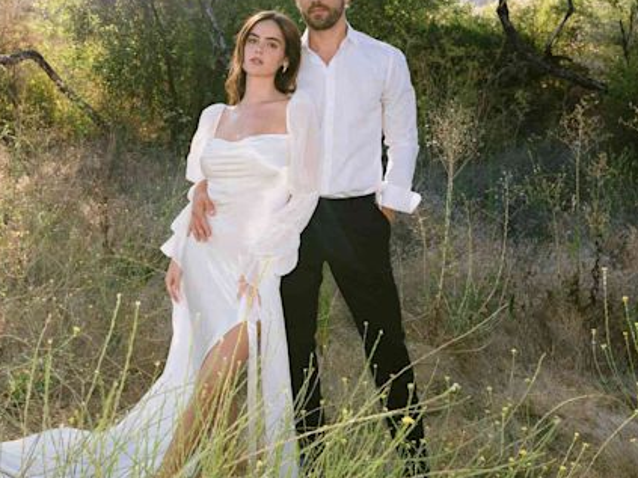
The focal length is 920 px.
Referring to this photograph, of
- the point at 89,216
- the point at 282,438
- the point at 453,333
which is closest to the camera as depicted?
the point at 282,438

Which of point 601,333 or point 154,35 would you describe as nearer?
point 601,333

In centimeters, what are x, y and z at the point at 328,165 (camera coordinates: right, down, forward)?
(3, -26, 328)

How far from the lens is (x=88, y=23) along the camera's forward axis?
30.9 ft

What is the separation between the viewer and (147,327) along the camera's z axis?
4.75m

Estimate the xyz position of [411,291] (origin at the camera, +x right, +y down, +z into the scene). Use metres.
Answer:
(0.54, 0.31, 5.42)

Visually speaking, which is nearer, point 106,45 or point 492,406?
point 492,406

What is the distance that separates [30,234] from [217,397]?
3.13m

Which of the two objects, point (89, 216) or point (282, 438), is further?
point (89, 216)

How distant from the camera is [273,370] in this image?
3.24m

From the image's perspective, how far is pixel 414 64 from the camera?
889cm

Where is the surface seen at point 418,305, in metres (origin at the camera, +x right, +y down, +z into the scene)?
(0.57, 0.38, 5.33)

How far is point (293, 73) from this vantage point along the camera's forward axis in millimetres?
3332

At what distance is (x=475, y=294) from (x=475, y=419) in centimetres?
112

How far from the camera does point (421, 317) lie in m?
5.00

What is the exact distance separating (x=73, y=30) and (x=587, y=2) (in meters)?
5.39

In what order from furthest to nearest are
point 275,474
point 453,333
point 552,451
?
point 453,333, point 552,451, point 275,474

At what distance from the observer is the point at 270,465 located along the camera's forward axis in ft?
8.60

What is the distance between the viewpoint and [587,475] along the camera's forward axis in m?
3.62

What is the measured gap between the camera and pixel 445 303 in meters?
5.07

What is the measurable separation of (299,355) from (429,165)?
4839mm

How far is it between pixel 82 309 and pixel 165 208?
1.47 m

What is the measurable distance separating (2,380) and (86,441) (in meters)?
2.32
